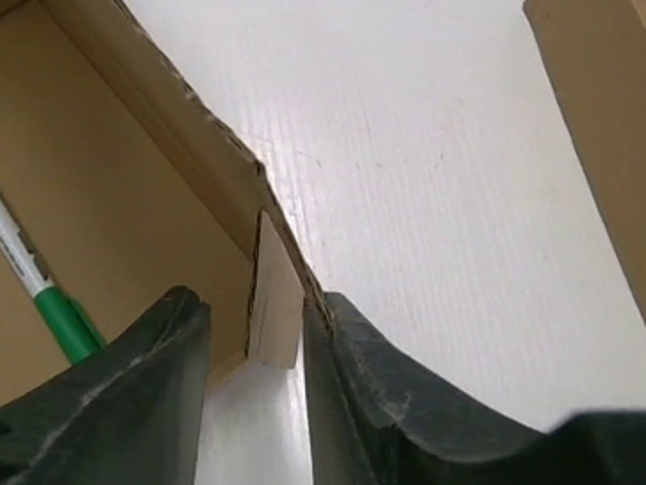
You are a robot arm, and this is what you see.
pixel 293,52 distance from lens: 316 millimetres
depth of pixel 115,284: 276 millimetres
pixel 354,205 camera depth: 297 millimetres
camera range to pixel 2,20: 306 millimetres
3D distance between pixel 2,20 and pixel 91,75: 52 millimetres
